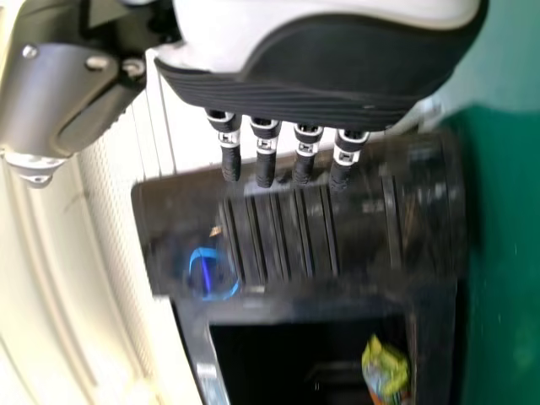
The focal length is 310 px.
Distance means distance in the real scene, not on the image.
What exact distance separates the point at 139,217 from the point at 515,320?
306 mm

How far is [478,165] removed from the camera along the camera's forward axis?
19.8cm

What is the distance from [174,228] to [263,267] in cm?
8.7

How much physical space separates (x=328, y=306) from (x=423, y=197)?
0.113 meters

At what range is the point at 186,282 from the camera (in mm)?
266

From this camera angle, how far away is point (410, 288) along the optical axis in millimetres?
226

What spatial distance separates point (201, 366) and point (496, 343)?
0.275 meters

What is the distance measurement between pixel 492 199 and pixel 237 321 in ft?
0.760

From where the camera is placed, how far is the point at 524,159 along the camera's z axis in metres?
0.139

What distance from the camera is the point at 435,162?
0.686ft

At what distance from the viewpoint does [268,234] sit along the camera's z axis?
242mm

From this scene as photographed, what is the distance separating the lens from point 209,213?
0.252 m

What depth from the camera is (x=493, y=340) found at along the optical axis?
0.184 meters

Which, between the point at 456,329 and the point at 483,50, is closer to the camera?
the point at 483,50

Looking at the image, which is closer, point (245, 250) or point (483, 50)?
point (483, 50)

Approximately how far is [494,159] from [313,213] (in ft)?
0.428

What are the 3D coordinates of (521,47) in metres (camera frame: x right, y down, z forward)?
(0.111, -0.074, 0.120)

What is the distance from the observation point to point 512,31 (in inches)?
4.88

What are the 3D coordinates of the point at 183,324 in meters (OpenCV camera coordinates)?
(-0.111, 0.127, 0.292)

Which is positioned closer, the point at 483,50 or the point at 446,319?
the point at 483,50

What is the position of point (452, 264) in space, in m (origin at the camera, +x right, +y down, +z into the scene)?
(0.118, 0.050, 0.215)
